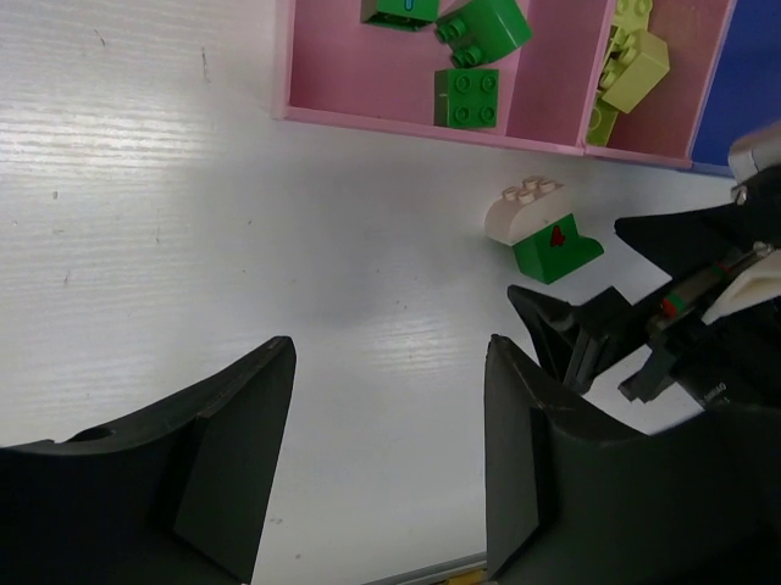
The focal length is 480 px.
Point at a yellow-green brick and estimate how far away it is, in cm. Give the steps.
Position in the image: (636, 72)
Endpoints: (616, 57), (654, 87)
Span in the image = sqrt((654 - 616)^2 + (87 - 57)^2) = 48 px
Real span ≈ 2.8 cm
Distance from the camera = focal length * real span / span in the image = 480 * 2.8 / 48 = 28.0 cm
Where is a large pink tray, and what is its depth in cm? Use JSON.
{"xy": [348, 73], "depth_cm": 26.3}
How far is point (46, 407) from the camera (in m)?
0.269
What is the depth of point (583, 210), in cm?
34.2
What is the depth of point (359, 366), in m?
0.324
